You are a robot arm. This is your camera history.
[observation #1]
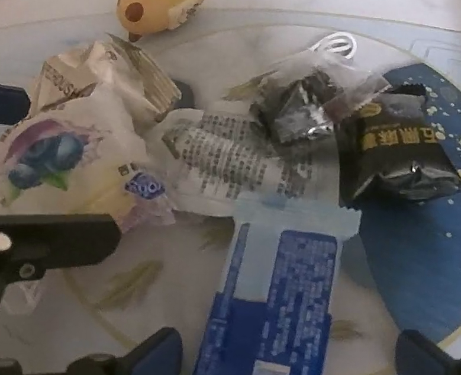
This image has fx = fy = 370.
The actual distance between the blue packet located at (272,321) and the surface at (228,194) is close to 5.4 centimeters.
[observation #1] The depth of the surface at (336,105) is 15.2 centimeters.
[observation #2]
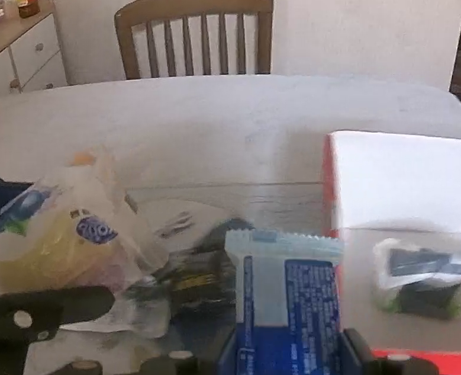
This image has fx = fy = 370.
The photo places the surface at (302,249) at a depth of 14.6 centimeters.
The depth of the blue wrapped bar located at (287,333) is 12.1 centimeters.
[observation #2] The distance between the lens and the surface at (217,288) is 29.3 centimeters.
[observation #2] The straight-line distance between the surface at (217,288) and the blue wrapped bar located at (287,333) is 17.7 centimeters.
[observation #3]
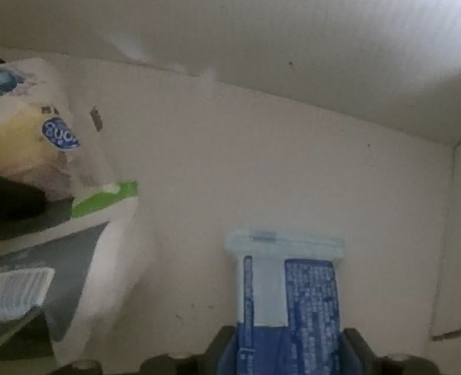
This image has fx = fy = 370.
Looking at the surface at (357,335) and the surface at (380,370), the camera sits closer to the surface at (380,370).
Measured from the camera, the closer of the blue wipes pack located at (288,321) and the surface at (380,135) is the blue wipes pack located at (288,321).
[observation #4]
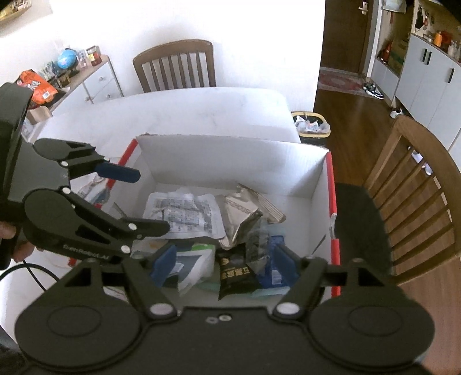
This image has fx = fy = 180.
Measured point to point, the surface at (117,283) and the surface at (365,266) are 12.9 centimeters apart.
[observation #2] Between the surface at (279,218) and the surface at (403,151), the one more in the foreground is the surface at (403,151).
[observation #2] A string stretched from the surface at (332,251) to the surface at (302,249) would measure 1.3 centimeters.
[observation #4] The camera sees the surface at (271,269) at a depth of 19.2 centimeters.
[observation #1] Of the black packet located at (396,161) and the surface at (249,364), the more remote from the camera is the black packet located at (396,161).
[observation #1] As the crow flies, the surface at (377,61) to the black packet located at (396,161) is 10.1 centimeters.
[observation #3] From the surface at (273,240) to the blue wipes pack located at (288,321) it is 3.4 centimeters.
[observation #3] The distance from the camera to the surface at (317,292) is 13.1 centimeters.
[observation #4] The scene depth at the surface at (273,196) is 27.1 centimeters.
